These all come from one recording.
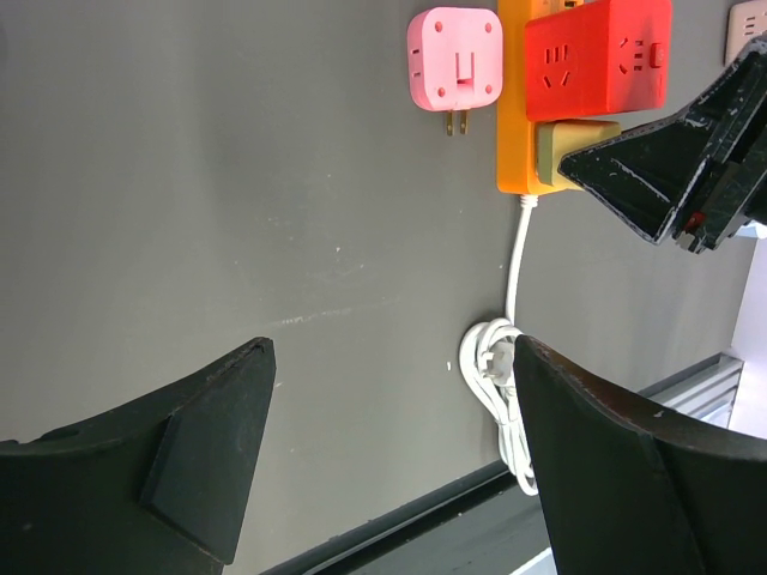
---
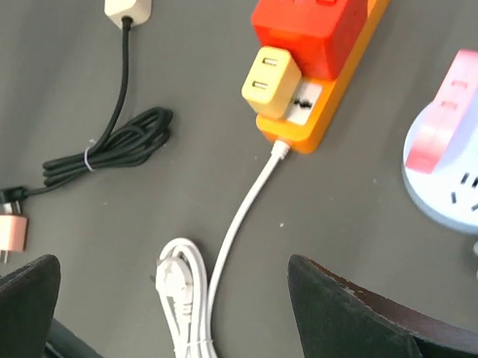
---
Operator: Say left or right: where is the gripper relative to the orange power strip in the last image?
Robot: left
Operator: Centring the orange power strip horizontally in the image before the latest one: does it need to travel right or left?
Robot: left
